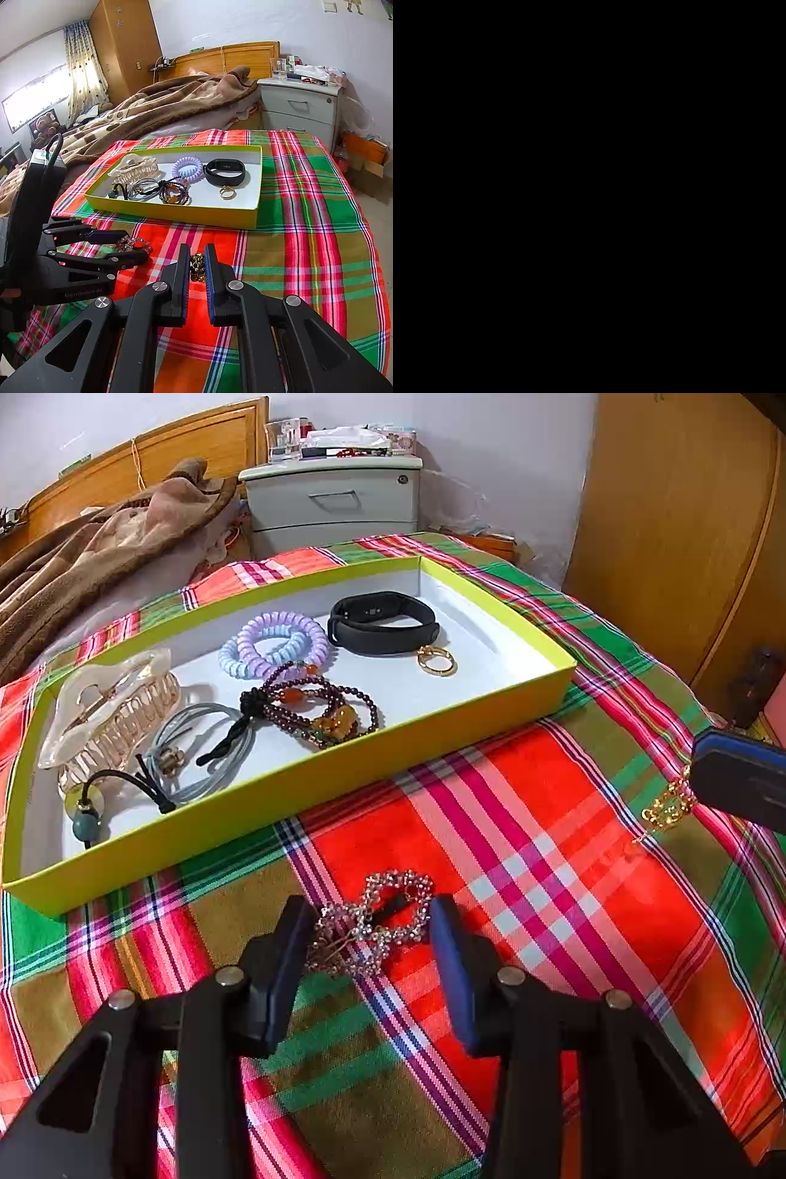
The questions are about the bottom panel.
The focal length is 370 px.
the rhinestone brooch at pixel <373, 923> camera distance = 0.12 m
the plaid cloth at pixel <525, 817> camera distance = 0.15 m
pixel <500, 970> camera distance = 0.08 m
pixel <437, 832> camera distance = 0.14 m
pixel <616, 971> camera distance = 0.11 m
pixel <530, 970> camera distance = 0.11 m
